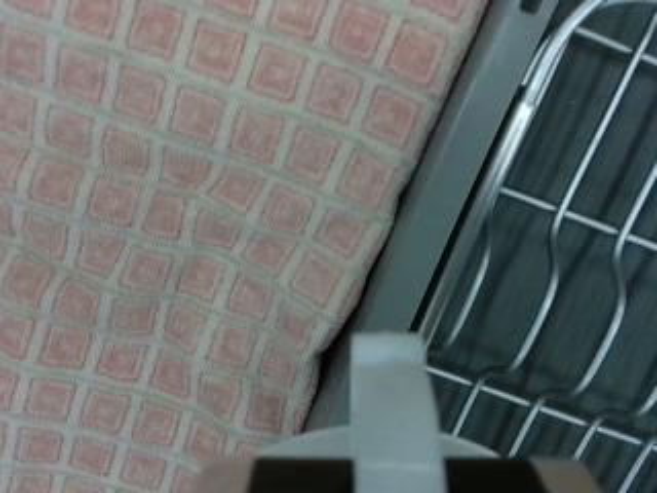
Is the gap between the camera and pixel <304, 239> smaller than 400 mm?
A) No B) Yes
B
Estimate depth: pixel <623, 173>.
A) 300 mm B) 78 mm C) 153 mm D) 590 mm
A
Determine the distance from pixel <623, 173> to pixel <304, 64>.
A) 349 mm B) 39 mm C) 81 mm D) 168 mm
D
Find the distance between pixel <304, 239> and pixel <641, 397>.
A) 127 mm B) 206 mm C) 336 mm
B
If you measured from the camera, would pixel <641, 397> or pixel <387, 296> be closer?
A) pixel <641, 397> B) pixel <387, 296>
B
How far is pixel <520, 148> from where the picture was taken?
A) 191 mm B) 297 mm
B
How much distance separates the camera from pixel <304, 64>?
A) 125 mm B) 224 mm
B
